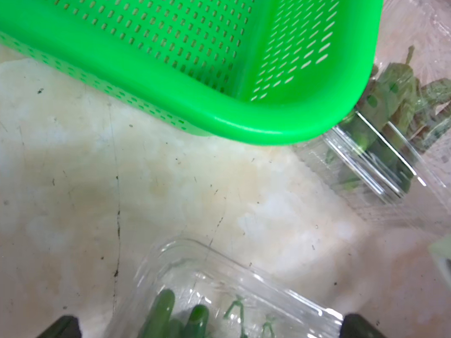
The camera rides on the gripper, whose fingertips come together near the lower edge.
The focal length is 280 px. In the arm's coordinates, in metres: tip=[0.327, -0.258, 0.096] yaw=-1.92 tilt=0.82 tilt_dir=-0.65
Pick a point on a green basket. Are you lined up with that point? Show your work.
Green basket: at (216, 21)
Going straight down, the gripper lands at: (167, 302)
Gap right in the picture ≈ 0.031 m
Gap up in the picture ≈ 0.193 m
Picture right, in the arm's axes = (cos(yaw), sin(yaw)) = (cos(-1.92), sin(-1.92)) = (-0.342, -0.940)
Picture up, in the arm's axes = (-sin(yaw), cos(yaw)) = (0.940, -0.342)
Move = gap right × picture right + gap up × picture up = 0.031 × (-0.342, -0.940) + 0.193 × (0.940, -0.342) = (0.171, -0.095) m
Target = tip + move = (0.327, -0.258) + (0.171, -0.095) = (0.498, -0.353) m
Length of the move = √(0.171² + (-0.095)²) = 0.196 m
Lined up (within 0.02 m)? 0.196 ≥ 0.02, so no
